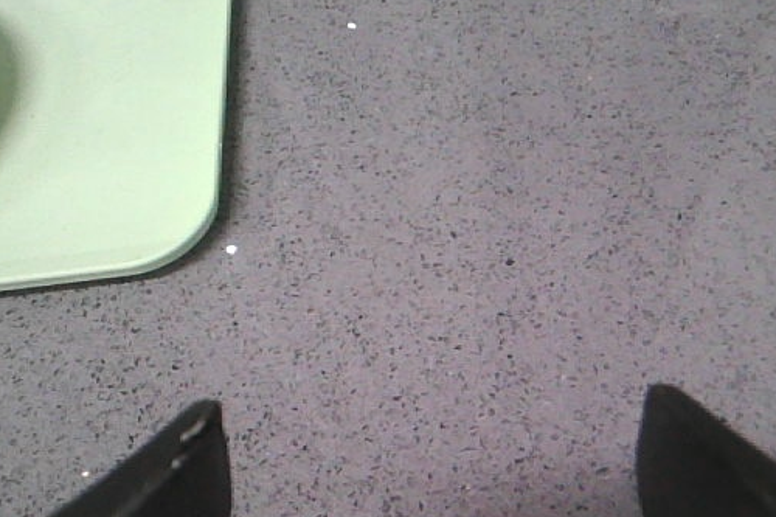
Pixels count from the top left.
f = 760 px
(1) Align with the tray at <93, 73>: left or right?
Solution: I'm going with left.
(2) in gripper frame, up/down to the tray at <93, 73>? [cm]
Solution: 1.3 centimeters up relative to the gripper axis.
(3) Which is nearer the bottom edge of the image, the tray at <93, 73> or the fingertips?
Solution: The fingertips are closer to the bottom edge than the tray at <93, 73>.
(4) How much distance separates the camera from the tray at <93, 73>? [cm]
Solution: Close to 39.1 centimeters.
